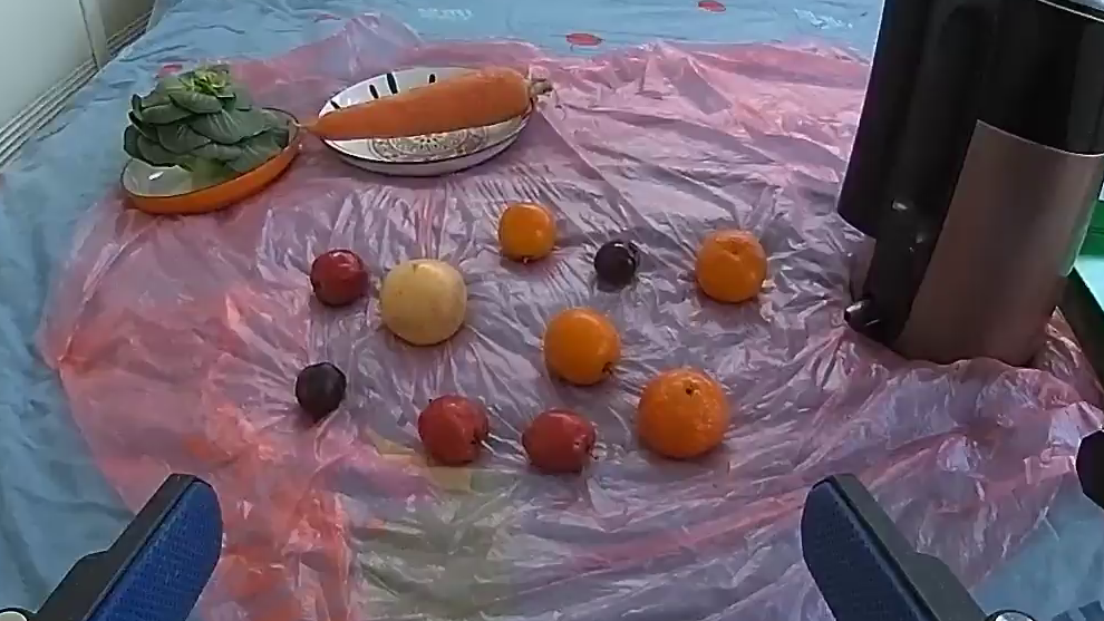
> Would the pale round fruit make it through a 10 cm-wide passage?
yes
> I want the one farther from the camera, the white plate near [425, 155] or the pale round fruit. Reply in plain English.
The white plate lies farther out.
